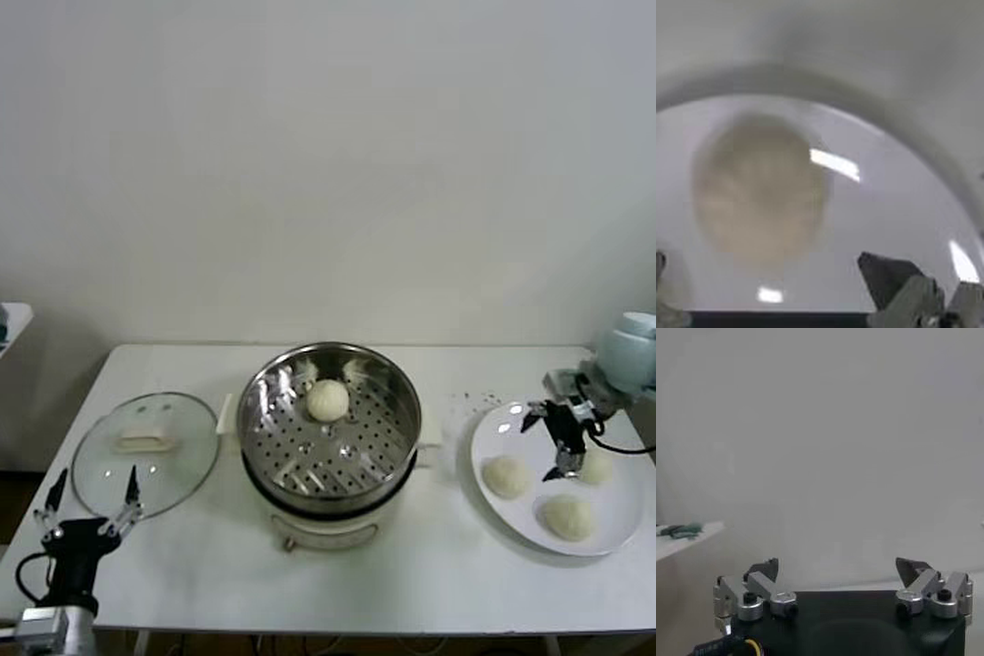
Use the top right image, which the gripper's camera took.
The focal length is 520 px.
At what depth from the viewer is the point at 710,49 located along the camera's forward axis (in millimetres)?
327

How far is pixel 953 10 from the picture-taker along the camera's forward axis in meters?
0.371

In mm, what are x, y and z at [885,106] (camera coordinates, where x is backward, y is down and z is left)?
(-358, -39, -42)

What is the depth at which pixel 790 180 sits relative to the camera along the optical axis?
326 mm

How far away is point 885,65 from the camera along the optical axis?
1.176ft

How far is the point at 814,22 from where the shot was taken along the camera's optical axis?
1.135ft

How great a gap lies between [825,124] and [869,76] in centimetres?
5.6

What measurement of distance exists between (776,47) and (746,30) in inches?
0.90

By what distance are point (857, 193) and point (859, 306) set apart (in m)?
0.074

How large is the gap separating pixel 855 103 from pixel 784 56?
2.25 inches

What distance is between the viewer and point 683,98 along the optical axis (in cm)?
32.3

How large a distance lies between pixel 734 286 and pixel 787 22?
17.5 cm

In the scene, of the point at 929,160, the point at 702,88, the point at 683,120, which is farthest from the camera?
the point at 929,160

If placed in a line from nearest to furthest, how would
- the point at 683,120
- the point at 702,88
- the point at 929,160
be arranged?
the point at 683,120, the point at 702,88, the point at 929,160

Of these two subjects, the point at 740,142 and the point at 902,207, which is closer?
the point at 740,142

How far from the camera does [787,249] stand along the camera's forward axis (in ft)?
1.092

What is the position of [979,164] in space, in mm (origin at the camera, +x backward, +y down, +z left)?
(-375, 0, -107)

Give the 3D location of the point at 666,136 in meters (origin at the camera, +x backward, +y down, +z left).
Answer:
(-0.298, -0.016, 0.092)

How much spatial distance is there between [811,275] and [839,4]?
0.181m

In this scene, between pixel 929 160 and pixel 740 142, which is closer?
pixel 740 142

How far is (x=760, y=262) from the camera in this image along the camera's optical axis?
32.9 centimetres

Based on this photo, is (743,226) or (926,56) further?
(926,56)

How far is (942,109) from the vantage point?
1.209 feet
